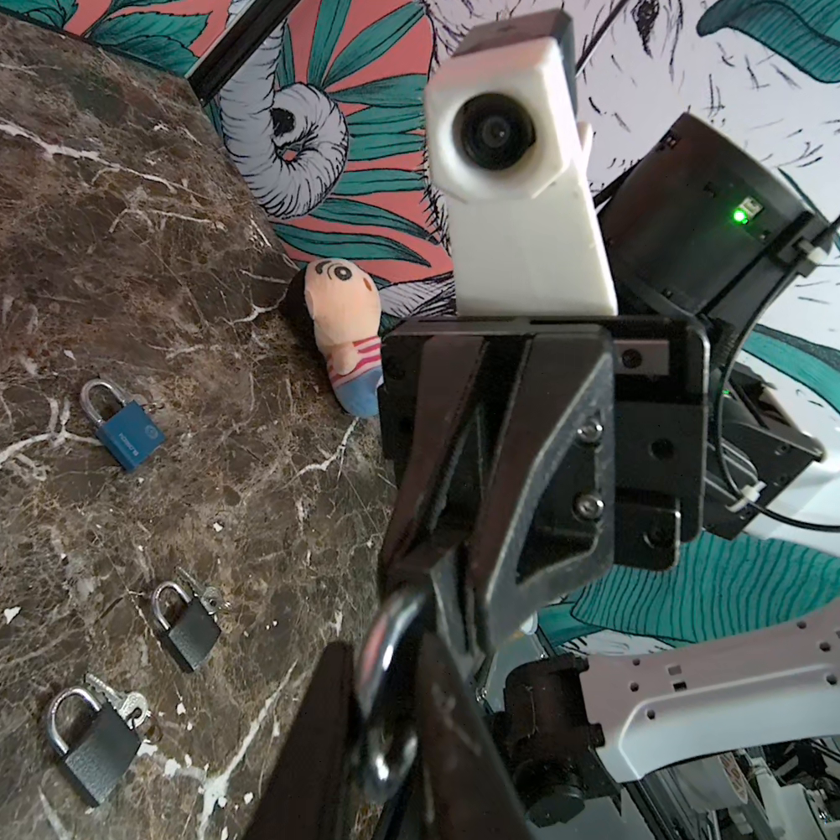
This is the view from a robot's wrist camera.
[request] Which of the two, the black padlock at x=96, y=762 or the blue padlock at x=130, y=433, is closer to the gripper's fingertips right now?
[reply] The black padlock
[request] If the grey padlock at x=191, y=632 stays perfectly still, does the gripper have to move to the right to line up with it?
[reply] No
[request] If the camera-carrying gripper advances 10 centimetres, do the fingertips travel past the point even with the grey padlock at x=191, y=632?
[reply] No
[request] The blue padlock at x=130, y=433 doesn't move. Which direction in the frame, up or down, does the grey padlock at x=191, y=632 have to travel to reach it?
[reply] Up
